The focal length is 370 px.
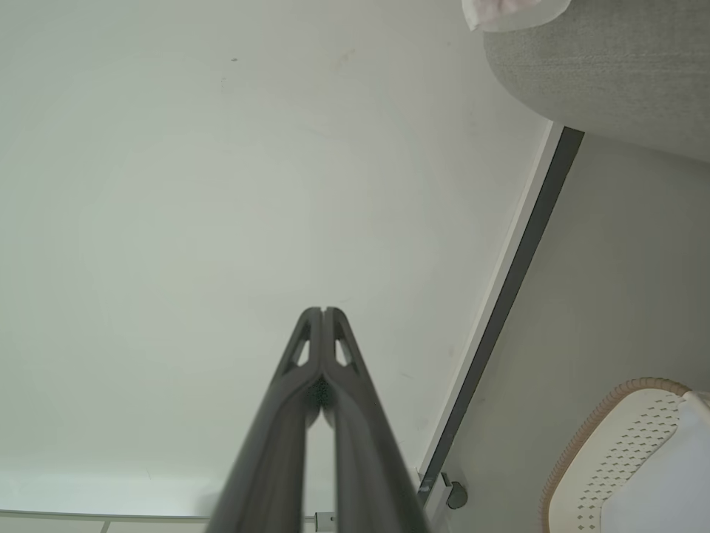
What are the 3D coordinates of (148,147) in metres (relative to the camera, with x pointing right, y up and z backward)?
(-0.338, 0.195, -0.574)

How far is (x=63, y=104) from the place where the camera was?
0.53 metres

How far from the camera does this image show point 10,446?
32.18 inches

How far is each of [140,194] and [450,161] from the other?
1.763 ft

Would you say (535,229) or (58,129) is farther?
(535,229)

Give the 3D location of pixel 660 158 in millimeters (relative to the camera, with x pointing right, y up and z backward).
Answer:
(423, 150, -527)

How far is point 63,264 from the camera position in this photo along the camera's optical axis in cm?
63.6

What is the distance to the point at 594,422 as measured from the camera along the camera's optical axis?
1.293 feet

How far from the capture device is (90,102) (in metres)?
0.53

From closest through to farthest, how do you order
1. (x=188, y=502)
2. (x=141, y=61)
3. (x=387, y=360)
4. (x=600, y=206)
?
1. (x=141, y=61)
2. (x=600, y=206)
3. (x=387, y=360)
4. (x=188, y=502)

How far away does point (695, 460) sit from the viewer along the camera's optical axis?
37.8cm

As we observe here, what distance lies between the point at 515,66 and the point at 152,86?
0.51m

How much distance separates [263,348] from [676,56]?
2.441ft

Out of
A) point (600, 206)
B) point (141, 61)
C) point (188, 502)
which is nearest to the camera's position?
point (141, 61)

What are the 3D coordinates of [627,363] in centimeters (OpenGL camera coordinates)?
(40.0, -14.2, -53.8)

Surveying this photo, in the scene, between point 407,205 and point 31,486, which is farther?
point 31,486

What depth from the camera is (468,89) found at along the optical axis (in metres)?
0.60

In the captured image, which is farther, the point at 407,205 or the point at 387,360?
the point at 387,360

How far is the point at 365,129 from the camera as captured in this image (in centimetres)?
60.6

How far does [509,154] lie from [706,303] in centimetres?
35.3

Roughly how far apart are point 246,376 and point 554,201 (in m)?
0.73

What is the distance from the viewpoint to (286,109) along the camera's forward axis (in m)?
0.58

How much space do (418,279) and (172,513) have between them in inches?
40.59
